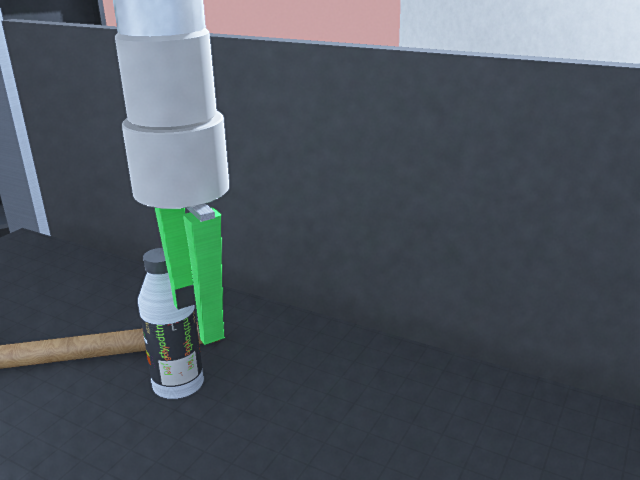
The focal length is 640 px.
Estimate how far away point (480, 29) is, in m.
4.545
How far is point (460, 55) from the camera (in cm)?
63.1
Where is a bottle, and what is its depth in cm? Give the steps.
Pixel: (168, 333)
Opposite edges: (157, 248), (180, 397)
Size in the image = √((180 - 157)² + (397 - 248)²) = 151 px
Physical size ≈ 15.7 cm
Distance = focal length × physical size / size in the image = 640 × 15.7 / 151 = 66.5 cm
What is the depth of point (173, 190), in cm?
45.6
